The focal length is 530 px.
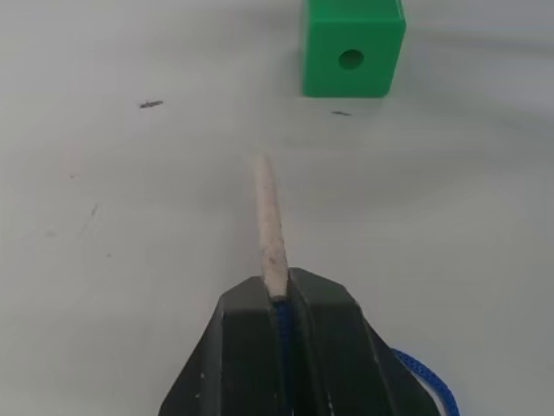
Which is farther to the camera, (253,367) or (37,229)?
(37,229)

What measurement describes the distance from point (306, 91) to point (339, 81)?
12mm

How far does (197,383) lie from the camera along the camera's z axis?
6.6cm

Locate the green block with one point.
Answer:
(351, 33)

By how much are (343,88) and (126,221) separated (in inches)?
3.30

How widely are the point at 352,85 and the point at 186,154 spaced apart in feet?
0.194

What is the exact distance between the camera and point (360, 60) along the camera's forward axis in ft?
0.561

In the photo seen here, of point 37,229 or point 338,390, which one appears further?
point 37,229

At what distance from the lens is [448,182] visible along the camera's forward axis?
6.29 inches

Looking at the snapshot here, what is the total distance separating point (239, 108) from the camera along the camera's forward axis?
179mm

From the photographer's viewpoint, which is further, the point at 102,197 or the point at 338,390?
the point at 102,197

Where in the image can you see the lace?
[267, 221]

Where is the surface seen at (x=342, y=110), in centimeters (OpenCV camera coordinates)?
(2.1, -3.2, 18.0)

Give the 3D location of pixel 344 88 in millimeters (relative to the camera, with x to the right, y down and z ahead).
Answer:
(22, -39, 178)

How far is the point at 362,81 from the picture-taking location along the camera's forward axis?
0.175m

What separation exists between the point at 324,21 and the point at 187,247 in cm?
7.8

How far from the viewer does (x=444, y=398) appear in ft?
0.382

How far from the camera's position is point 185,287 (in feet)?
0.433

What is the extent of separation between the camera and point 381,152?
0.552 ft
